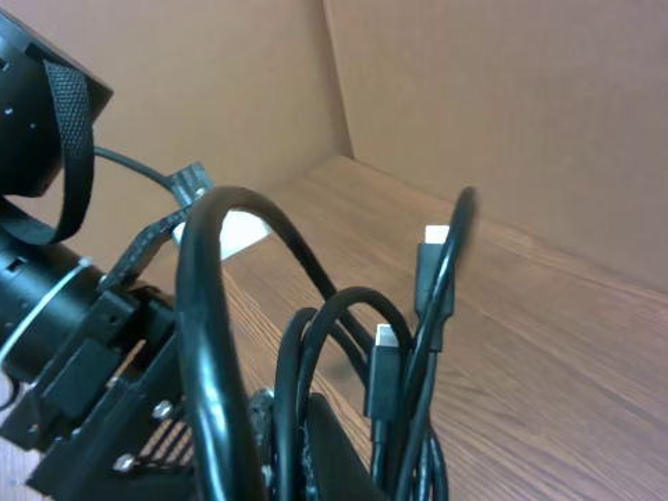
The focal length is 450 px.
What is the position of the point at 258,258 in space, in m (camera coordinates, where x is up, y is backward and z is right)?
(-0.014, -0.803, -0.137)

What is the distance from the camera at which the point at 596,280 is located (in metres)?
0.61

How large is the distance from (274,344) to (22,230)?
485 mm

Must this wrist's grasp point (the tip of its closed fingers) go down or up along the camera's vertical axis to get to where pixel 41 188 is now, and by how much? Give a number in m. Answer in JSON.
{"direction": "up", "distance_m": 0.061}

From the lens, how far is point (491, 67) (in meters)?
0.60

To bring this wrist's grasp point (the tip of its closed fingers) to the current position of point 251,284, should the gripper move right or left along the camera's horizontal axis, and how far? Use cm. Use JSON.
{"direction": "left", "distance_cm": 13.3}

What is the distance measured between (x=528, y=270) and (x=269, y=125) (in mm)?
570

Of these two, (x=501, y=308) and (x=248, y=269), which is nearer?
(x=501, y=308)

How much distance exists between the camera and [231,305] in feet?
2.38

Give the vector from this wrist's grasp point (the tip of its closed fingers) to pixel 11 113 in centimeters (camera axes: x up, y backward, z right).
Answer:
(8.4, -5.8, -10.9)

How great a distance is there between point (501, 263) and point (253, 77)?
56.7 centimetres

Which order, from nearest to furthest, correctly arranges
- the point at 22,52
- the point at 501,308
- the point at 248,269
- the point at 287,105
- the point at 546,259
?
1. the point at 22,52
2. the point at 501,308
3. the point at 546,259
4. the point at 248,269
5. the point at 287,105

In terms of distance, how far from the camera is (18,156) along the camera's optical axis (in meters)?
0.16

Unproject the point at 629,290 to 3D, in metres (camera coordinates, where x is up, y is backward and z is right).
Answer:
(-0.049, -0.586, 0.366)

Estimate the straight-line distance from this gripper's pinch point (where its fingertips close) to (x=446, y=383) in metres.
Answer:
0.48

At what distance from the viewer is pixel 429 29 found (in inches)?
25.79

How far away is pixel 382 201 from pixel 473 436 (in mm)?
470

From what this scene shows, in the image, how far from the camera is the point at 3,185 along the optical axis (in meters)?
0.17

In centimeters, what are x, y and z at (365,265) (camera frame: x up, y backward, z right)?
(-2.3, -72.7, 4.8)

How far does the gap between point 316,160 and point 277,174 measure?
102 millimetres

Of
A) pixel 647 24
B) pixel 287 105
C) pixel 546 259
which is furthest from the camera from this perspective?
pixel 287 105

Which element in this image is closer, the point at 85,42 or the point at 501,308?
the point at 501,308

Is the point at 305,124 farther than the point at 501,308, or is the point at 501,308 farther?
the point at 305,124

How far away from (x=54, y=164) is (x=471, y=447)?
0.46 m

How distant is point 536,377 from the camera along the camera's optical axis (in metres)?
0.52

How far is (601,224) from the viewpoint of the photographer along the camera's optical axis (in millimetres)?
598

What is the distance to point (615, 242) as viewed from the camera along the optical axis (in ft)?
1.95
